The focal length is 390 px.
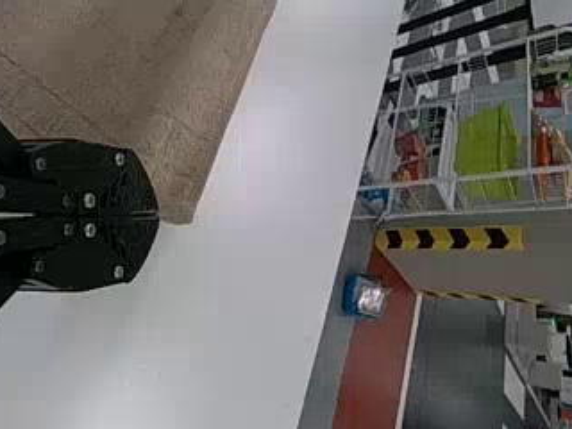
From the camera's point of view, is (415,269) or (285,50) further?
(415,269)

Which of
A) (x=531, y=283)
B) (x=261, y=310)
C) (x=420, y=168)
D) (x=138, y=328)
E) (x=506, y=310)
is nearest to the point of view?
(x=138, y=328)

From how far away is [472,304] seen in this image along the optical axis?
4.37 m

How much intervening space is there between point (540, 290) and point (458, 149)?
1252 millimetres

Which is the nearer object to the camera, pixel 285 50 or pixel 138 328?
pixel 138 328

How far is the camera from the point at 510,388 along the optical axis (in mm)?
5981

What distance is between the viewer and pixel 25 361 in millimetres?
235

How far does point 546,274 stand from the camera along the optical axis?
82.91 inches

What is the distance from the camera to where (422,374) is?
3.00 m

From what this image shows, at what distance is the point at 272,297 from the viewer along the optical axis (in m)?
0.42

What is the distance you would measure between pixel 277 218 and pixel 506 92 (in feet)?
5.63

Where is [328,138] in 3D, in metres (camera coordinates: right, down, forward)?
(0.057, -0.103, 0.523)

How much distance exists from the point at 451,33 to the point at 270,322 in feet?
7.93

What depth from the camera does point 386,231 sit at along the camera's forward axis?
238.8cm

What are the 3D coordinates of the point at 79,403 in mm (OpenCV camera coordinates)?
(-138, 126, 258)

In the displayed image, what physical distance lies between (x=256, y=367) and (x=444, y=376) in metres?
3.59

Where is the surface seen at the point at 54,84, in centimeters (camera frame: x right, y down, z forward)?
(-14.8, -8.3, 24.8)

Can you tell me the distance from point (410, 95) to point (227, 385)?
2.71 meters

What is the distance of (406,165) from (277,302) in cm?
147.1

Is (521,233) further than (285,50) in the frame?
Yes

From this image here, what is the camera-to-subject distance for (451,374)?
3.58m

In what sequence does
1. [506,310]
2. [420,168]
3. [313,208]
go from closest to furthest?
[313,208]
[420,168]
[506,310]

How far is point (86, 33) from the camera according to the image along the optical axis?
26.5cm
